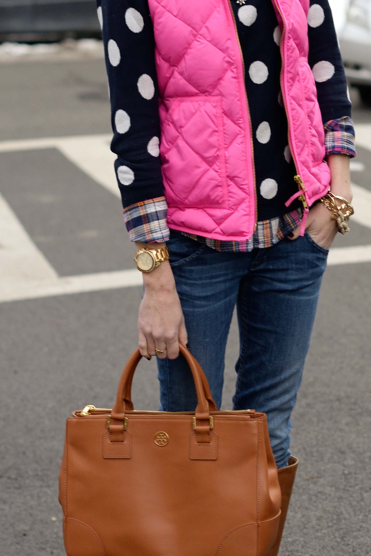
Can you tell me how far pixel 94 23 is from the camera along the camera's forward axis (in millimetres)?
16666

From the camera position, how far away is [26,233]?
25.9 ft

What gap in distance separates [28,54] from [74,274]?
31.9 feet

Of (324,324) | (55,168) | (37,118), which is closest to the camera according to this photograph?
(324,324)

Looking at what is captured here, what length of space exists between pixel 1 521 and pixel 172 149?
1.71 m

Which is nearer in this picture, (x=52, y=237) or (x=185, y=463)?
(x=185, y=463)

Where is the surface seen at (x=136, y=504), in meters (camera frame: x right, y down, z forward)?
(-0.10, 0.48, 2.83)

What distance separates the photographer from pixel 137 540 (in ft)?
9.33

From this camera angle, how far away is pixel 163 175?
2.93 meters

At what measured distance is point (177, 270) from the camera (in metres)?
2.98

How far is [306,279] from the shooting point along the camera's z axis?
3080 millimetres

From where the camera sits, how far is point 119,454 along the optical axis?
2822 millimetres

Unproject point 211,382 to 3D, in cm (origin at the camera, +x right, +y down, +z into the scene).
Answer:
(6, 24, 309)

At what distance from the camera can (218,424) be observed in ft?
9.21

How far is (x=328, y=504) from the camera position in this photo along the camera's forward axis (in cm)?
421

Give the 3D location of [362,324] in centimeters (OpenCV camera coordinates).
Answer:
(80, 21, 607)

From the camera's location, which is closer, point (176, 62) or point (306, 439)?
point (176, 62)

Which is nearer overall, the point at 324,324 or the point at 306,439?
the point at 306,439

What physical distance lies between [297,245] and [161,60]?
0.53m

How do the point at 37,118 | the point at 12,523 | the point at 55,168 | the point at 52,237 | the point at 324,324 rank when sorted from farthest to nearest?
1. the point at 37,118
2. the point at 55,168
3. the point at 52,237
4. the point at 324,324
5. the point at 12,523

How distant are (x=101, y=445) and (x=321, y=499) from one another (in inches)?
62.0

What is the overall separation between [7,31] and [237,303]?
542 inches

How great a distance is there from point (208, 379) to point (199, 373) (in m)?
0.26
